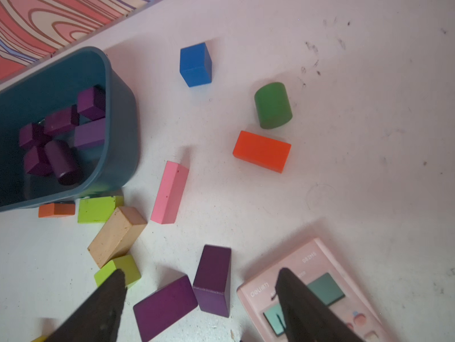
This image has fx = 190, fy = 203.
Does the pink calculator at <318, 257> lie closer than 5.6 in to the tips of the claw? yep
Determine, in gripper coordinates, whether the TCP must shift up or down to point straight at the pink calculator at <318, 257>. down
